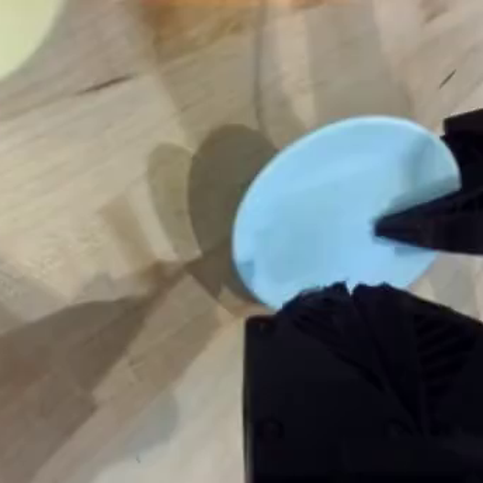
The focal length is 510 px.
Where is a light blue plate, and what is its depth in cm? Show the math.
Pixel: (369, 166)
Endpoints: (235, 226), (455, 190)
Size in the image = sqrt((455 - 235)**2 + (226 - 190)**2) = 223 px
Real size ~ 10.3 cm
Distance from the camera = focal length * real size / size in the image = 510 * 10.3 / 223 = 23.6 cm
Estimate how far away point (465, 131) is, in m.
0.26
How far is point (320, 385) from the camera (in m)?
0.14
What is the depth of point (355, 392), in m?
0.14
